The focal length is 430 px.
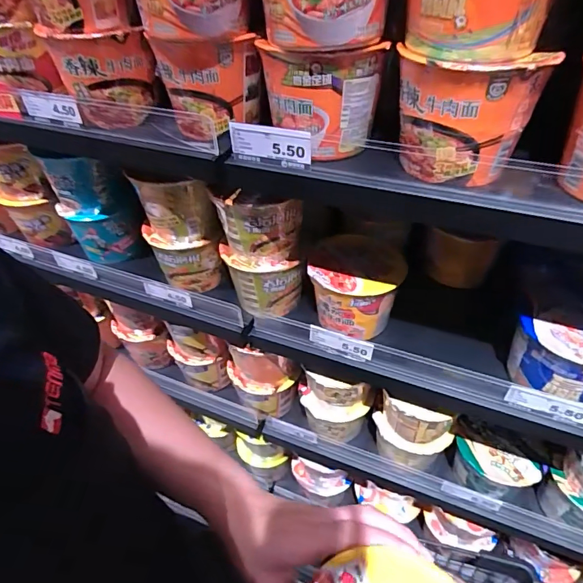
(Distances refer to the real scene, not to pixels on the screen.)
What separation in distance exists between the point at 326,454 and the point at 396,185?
0.538m

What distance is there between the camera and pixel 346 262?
0.602 m

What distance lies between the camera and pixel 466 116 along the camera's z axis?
1.197 feet

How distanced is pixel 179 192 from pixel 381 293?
11.89 inches

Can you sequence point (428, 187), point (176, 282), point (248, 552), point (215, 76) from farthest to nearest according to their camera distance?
1. point (176, 282)
2. point (215, 76)
3. point (428, 187)
4. point (248, 552)

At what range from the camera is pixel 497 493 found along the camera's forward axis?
0.665 m

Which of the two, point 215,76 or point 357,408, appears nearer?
point 215,76

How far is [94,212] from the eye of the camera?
711mm

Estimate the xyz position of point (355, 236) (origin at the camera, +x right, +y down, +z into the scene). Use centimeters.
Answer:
(9.5, -8.1, 63.9)

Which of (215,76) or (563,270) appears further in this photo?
(563,270)

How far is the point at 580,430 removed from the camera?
1.679ft

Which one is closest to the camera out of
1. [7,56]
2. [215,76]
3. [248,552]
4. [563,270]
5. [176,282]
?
[248,552]

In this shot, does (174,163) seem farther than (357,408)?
No

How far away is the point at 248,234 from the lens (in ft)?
1.847

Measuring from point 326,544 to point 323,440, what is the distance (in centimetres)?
47.1

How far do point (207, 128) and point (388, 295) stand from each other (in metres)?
0.309

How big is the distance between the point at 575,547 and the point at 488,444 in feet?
0.625

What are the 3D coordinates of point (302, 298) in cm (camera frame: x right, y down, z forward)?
(1.8, 1.0, 68.2)

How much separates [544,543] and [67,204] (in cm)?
93.0

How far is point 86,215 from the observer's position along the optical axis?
27.55 inches

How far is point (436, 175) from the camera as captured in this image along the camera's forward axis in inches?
16.10

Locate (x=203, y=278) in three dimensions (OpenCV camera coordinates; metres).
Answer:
(-0.141, -0.021, 0.690)

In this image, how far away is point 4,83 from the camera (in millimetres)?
542
